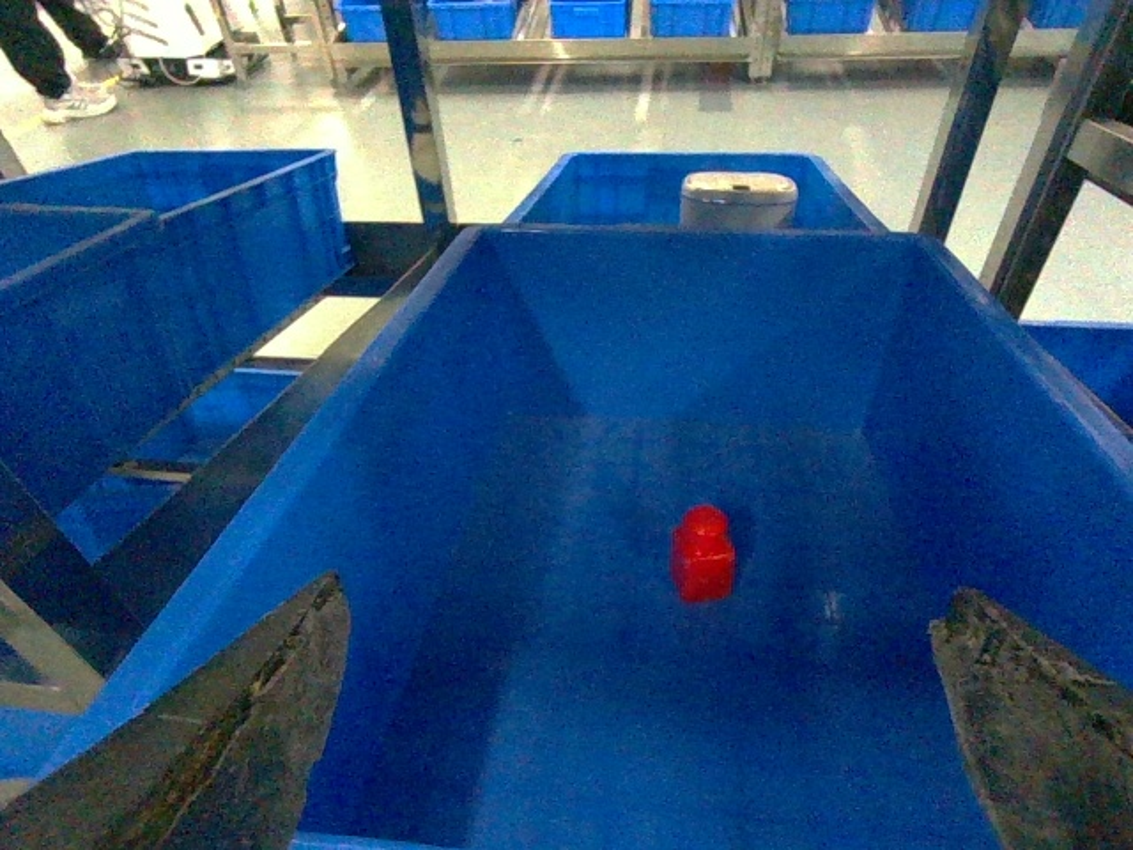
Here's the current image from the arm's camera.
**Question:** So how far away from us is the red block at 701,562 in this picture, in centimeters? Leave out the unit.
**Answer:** 43

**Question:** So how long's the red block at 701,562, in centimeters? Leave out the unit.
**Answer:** 6

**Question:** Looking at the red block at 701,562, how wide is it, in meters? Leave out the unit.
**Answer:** 0.04

